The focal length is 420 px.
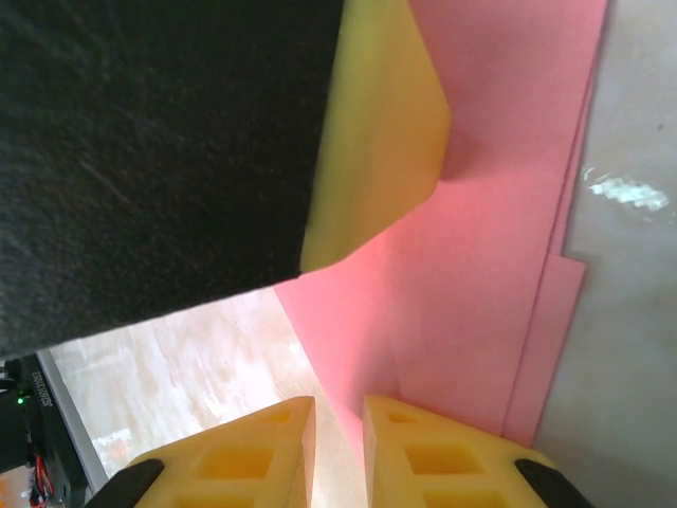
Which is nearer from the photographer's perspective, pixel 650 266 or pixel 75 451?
pixel 650 266

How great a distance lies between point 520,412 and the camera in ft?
0.238

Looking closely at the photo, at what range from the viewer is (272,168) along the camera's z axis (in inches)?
1.55

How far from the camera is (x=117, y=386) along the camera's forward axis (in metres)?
0.218

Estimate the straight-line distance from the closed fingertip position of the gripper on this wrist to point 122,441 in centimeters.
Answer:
18.5

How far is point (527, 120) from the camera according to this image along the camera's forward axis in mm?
67

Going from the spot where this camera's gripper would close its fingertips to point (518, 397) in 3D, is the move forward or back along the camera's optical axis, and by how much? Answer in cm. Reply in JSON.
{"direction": "back", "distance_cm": 2.1}

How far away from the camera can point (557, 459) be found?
69mm

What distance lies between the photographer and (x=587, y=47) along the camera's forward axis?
0.200 ft

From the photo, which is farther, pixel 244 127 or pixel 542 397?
pixel 542 397

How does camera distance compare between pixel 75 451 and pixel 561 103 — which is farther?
pixel 75 451

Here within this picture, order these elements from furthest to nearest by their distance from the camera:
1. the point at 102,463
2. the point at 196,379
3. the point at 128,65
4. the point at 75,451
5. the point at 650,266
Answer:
the point at 75,451 > the point at 102,463 > the point at 196,379 > the point at 650,266 > the point at 128,65

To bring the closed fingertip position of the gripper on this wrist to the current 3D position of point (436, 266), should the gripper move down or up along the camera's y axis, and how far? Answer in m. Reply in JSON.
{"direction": "up", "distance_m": 0.034}

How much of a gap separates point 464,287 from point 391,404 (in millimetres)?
28

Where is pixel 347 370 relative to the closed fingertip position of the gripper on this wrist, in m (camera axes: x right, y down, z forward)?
(0.001, -0.008, 0.008)

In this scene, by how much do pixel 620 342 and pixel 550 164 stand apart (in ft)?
0.095

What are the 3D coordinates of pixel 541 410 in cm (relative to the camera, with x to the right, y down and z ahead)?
(3.4, 2.6, 7.0)

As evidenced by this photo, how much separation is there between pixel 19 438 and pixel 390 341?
36.4 cm

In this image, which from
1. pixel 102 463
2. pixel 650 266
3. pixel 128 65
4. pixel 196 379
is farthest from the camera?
pixel 102 463

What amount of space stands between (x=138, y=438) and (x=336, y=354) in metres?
0.157

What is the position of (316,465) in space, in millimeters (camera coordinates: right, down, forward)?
(-6, 56, 112)

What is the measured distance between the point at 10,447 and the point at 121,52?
400 mm

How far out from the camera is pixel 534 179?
6.8cm

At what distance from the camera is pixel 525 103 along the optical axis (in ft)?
0.221

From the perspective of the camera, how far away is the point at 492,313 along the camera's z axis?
75 millimetres

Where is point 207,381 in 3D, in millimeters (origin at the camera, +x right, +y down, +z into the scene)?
(-47, 44, 150)

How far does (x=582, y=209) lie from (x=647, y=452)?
0.121 feet
